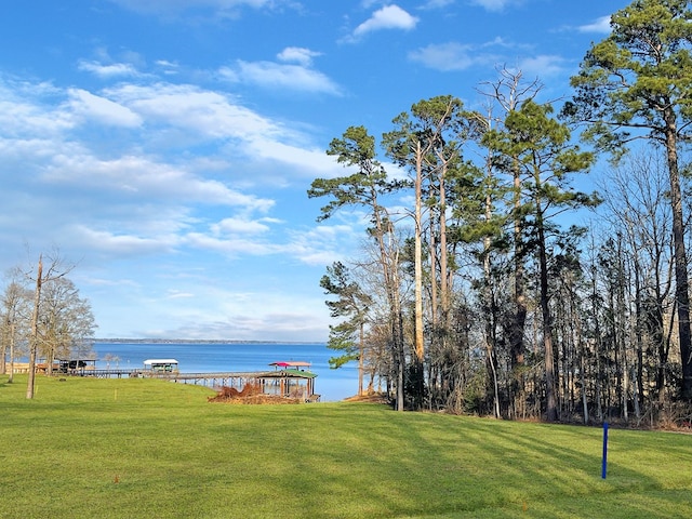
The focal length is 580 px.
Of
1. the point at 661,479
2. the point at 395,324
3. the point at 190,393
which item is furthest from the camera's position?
the point at 190,393

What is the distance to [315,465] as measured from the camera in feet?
29.8

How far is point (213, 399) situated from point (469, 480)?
20022mm

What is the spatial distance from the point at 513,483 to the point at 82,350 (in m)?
56.5

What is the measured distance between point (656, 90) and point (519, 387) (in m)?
10.3

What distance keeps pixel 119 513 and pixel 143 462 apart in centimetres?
290

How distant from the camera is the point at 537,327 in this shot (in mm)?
21391

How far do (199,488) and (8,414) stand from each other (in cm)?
1105

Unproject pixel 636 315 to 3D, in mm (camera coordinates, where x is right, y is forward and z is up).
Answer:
(9183, 18469, -1761)

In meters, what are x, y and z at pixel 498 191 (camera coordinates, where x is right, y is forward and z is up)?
(5.07, 19.34, 2.24)

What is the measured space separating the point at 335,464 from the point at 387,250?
20.2 m

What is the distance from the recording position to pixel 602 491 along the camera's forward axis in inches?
306

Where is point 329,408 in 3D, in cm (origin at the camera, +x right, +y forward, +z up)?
(-61, 2120, -540)

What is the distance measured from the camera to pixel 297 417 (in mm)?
16422

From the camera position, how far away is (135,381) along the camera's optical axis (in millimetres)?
39594

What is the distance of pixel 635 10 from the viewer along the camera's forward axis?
1905 centimetres

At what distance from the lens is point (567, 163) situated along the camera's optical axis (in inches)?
706

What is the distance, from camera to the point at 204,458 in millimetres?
9469

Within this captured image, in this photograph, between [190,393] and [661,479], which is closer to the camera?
[661,479]

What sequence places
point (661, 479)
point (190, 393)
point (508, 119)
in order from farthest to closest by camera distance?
point (190, 393)
point (508, 119)
point (661, 479)

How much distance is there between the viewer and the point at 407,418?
54.2ft

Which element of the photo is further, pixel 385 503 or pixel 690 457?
pixel 690 457

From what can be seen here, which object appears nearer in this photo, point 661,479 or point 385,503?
point 385,503
